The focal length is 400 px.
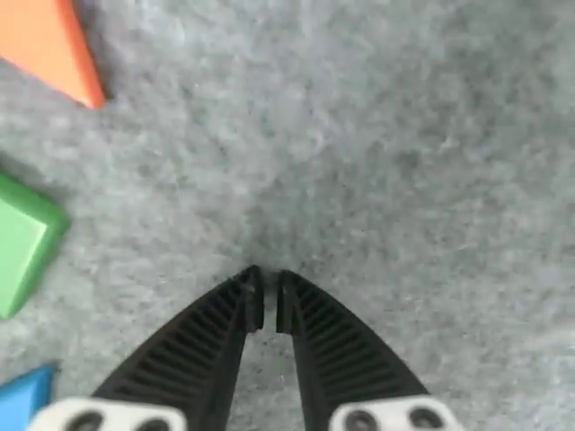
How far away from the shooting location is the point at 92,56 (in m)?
0.10

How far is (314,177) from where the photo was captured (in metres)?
0.11

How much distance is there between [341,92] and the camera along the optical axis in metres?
0.10

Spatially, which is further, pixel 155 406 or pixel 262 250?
pixel 262 250

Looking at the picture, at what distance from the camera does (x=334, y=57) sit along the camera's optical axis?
0.10 metres

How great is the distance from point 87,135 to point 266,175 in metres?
0.05

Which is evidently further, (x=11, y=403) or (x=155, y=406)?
(x=11, y=403)

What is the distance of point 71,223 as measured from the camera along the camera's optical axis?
11.3cm

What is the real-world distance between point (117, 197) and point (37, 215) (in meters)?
0.02

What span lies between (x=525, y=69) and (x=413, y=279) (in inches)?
2.47

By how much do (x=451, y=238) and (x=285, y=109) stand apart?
59mm

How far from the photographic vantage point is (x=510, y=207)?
0.11 m

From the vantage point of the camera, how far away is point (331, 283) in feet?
0.40

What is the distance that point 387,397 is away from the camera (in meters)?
0.08

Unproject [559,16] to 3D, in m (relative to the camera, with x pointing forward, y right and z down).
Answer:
(0.097, 0.064, -0.048)

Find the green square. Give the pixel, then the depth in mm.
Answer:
(22, 243), 105 mm

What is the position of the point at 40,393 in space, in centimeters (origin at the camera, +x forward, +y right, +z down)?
(12.7, -8.0, 5.6)
